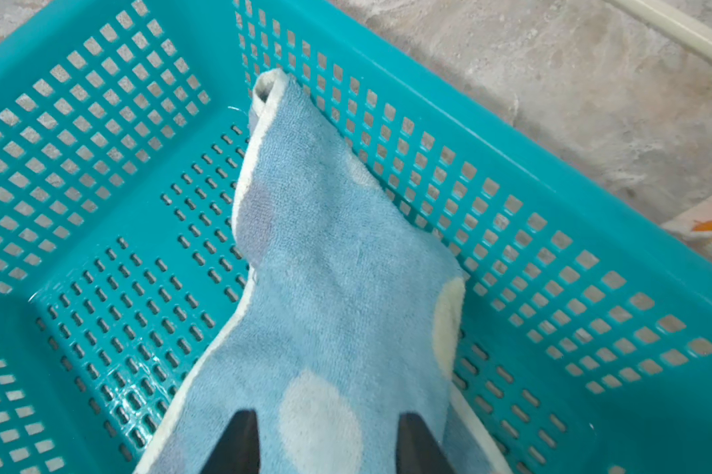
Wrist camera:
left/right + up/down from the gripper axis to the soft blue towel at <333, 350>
left: 0.3cm and down: 5.2cm
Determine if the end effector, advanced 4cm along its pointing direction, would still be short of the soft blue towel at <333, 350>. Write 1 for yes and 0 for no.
1
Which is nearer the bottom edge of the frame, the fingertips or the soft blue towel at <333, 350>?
the fingertips
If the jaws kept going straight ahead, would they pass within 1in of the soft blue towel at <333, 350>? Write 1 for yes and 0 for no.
0
